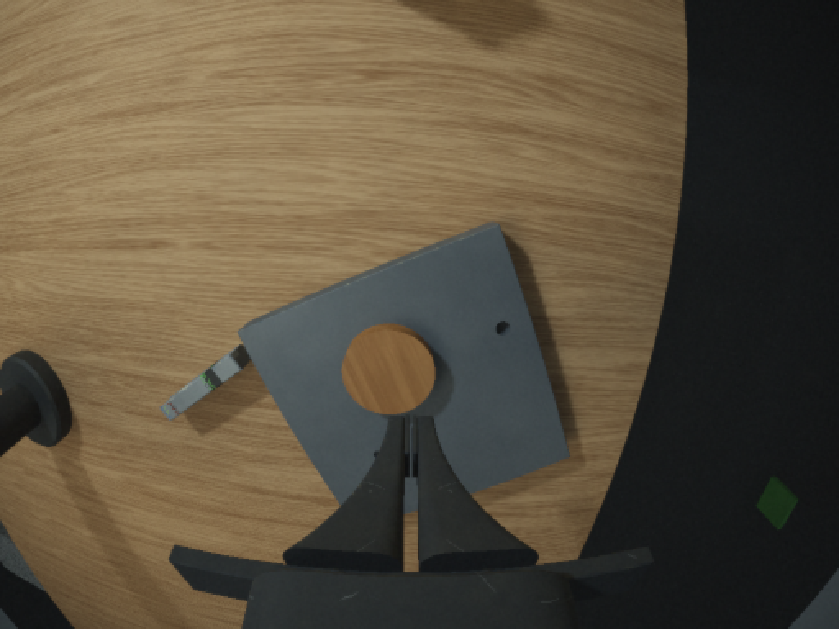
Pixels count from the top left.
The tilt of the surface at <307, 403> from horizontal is 0 deg.
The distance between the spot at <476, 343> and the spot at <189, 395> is 18.5 cm.
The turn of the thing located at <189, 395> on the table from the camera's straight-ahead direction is 62 deg.
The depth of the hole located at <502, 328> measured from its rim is 0.8 cm.
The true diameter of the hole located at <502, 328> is 0.8 cm.
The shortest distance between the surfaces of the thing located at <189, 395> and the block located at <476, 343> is 1.0 cm.
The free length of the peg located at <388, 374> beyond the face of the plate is 1.1 cm.
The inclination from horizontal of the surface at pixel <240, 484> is 0 deg.
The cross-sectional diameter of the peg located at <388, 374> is 5.1 cm.
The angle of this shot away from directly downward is 17 deg.
